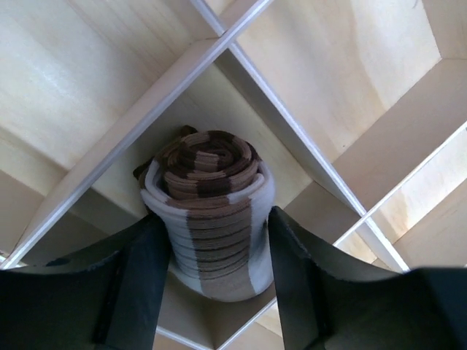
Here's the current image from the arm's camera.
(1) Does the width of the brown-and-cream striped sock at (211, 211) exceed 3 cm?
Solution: yes
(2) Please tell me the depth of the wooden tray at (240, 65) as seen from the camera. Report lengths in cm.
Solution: 9.8 cm
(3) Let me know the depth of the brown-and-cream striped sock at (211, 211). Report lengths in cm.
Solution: 10.9 cm
